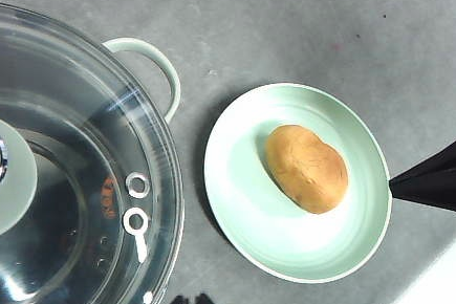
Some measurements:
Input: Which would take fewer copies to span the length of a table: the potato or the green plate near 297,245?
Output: The green plate
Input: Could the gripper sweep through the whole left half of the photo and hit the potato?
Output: No
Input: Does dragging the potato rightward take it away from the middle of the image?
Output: Yes
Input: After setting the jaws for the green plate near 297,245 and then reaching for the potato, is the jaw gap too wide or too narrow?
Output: Too wide
